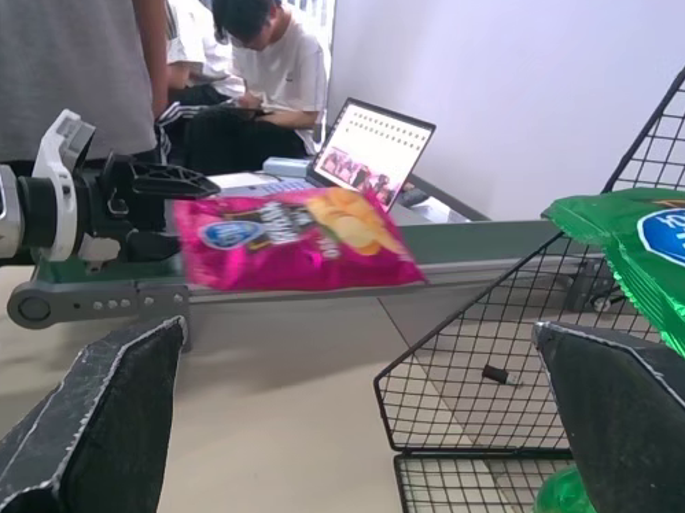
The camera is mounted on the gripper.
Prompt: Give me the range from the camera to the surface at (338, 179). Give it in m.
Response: About 1.17 meters.

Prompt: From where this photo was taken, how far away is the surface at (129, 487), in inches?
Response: 3 inches or so.

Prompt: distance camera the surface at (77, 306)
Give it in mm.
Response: It's 429 millimeters away.

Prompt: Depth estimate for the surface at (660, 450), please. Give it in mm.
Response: The surface at (660, 450) sits about 70 millimeters away.

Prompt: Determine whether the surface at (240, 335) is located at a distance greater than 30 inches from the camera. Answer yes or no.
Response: No.

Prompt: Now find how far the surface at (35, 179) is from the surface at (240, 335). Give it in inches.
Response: roughly 9 inches

